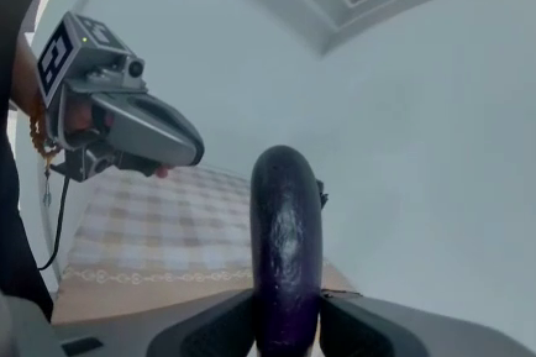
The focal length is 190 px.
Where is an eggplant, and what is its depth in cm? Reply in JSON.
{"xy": [287, 257], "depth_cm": 9.4}
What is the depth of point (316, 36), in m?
0.732
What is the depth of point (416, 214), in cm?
42.1
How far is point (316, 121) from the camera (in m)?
0.734
